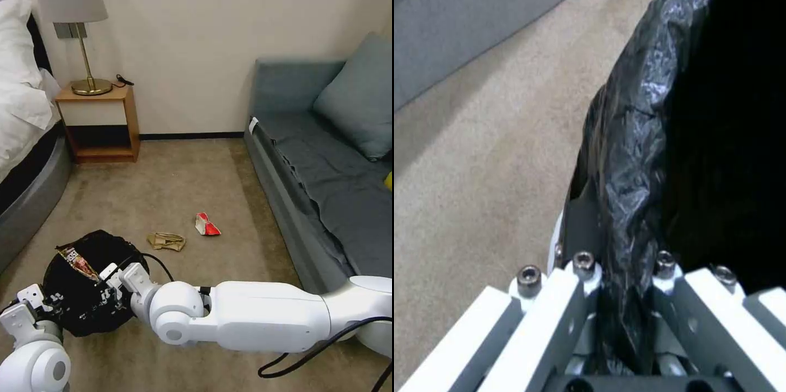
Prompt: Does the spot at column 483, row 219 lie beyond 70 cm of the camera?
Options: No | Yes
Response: No

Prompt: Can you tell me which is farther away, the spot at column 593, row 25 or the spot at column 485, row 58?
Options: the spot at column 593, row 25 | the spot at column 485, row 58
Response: the spot at column 593, row 25

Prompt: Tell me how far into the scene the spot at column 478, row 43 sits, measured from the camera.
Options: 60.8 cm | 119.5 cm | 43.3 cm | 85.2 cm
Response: 60.8 cm

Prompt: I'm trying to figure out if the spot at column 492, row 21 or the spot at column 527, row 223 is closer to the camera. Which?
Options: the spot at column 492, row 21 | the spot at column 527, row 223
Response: the spot at column 527, row 223

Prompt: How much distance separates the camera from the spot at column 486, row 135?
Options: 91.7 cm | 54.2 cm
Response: 54.2 cm

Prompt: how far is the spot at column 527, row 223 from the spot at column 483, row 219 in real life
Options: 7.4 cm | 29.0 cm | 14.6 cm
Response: 7.4 cm

